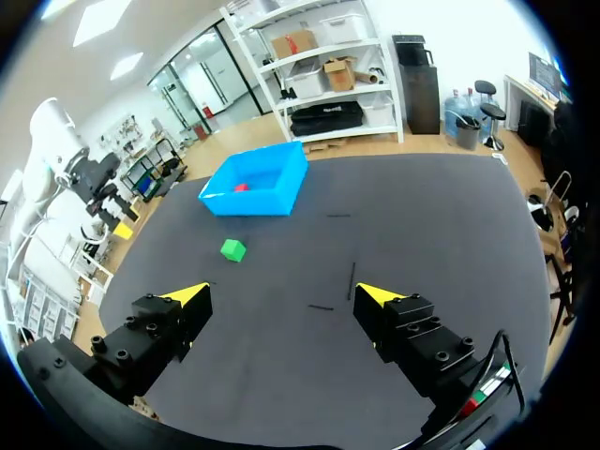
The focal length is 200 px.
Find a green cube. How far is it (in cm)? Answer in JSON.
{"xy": [232, 250], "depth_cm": 34.7}
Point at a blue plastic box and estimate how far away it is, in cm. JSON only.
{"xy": [275, 198], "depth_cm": 35.6}
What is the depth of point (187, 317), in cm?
7.1
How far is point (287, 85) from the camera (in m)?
1.720
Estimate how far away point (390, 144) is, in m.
1.532
